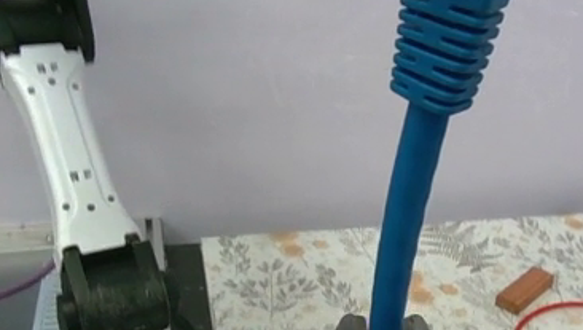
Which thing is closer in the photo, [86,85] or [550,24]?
[86,85]

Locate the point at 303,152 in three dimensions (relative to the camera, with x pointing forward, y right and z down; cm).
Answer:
(89.4, 1.8, -1.4)

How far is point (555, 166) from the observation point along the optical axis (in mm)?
977

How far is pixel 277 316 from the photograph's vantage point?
724 mm

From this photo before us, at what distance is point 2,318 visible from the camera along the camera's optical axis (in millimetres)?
714

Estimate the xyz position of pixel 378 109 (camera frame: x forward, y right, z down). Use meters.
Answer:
(0.887, 0.113, -0.070)

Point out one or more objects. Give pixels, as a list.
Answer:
- blue cable [408,219]

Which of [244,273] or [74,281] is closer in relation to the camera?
[74,281]

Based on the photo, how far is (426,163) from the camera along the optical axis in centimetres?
9.8

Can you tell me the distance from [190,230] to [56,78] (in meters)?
0.350

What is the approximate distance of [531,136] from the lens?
0.945 metres

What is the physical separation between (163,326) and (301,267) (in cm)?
28.1

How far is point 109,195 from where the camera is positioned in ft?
1.881

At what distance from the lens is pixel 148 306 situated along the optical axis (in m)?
0.539

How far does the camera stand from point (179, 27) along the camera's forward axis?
2.630 ft

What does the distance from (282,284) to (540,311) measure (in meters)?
0.294

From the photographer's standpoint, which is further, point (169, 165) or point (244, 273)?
point (169, 165)

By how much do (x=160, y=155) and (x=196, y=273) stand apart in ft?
0.511
